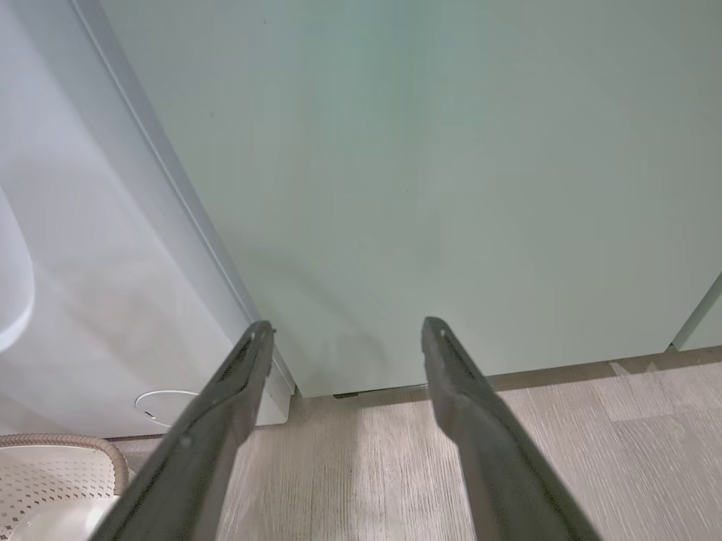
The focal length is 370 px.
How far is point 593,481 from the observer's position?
0.409 m

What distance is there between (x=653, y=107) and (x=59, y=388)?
0.576 metres

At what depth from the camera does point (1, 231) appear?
0.252 meters

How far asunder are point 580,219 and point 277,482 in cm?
43.7

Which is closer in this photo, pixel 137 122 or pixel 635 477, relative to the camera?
pixel 137 122

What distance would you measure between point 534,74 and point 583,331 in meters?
0.273

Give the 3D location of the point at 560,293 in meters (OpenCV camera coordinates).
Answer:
(0.174, 0.021, 0.328)

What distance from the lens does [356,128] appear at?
0.686 feet

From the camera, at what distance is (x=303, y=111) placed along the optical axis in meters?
0.200

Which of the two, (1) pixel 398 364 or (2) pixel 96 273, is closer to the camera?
(2) pixel 96 273

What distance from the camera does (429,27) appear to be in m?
0.177

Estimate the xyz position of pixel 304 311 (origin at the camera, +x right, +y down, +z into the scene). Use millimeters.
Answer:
(-49, 36, 318)

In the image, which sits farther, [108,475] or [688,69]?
[108,475]

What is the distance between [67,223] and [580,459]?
0.547 metres

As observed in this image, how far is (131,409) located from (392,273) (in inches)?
14.37

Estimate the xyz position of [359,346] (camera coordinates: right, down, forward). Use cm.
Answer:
(-0.1, 7.5, 36.2)

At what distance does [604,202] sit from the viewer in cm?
26.1

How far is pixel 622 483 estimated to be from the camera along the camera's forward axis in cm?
40.4

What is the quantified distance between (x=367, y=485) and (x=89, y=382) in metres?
0.335

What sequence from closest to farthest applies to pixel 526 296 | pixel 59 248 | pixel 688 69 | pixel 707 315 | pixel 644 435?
pixel 688 69 < pixel 59 248 < pixel 526 296 < pixel 707 315 < pixel 644 435

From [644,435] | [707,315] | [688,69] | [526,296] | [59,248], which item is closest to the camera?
[688,69]

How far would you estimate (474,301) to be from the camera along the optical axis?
32.6cm

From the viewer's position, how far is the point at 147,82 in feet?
0.594
